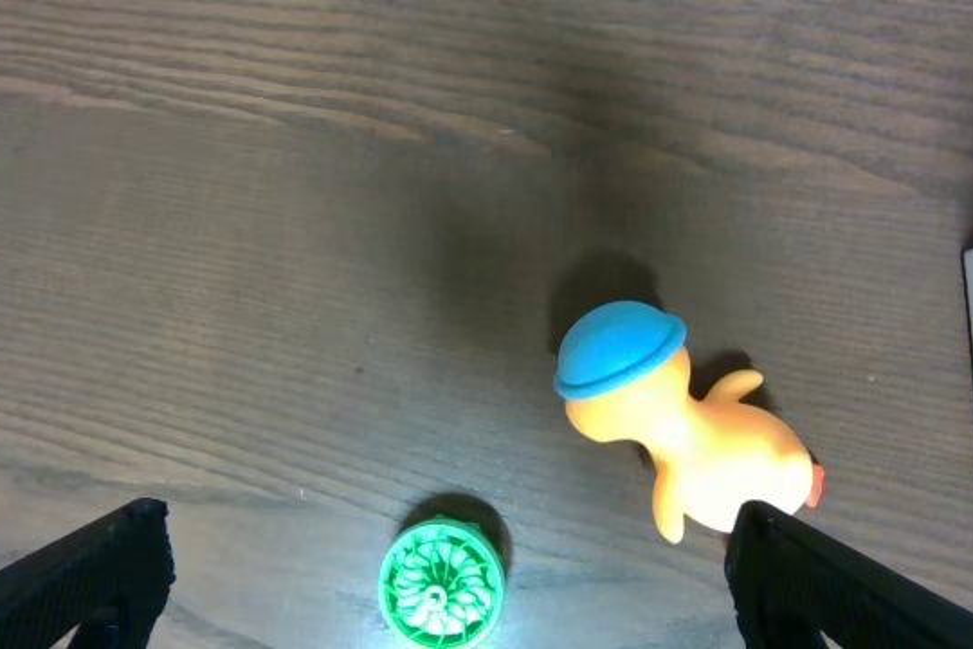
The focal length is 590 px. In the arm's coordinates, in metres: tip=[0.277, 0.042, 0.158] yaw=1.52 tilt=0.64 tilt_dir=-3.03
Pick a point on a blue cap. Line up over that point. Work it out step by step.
Blue cap: at (626, 336)
Where the gripper would land: (482, 465)
Gap right in the picture ≈ 0.055 m
Gap up in the picture ≈ 0.050 m
Picture right, in the arm's axes = (cos(yaw), sin(yaw)) = (cos(1.52), sin(1.52)) = (0.051, 0.999)
Picture up, in the arm's axes = (-sin(yaw), cos(yaw)) = (-0.999, 0.051)
Move = gap right × picture right + gap up × picture up = 0.055 × (0.051, 0.999) + 0.050 × (-0.999, 0.051) = (-0.047, 0.057) m
New position = tip + move = (0.277, 0.042) + (-0.047, 0.057) = (0.230, 0.099) m
Length of the move = √((-0.047)² + 0.057²) = 0.074 m
Lined up before the move (within 0.02 m)? 0.074 ≥ 0.02, so no
